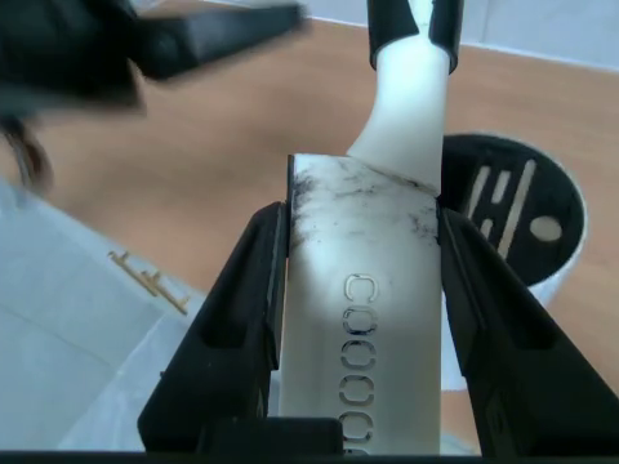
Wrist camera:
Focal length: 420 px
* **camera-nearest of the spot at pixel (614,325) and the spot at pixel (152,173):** The spot at pixel (614,325).
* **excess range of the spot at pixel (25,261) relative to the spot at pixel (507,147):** 0.681 metres.
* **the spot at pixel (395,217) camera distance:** 0.136 metres.
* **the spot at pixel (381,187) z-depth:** 0.140 metres.
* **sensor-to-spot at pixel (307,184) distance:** 0.143 metres.
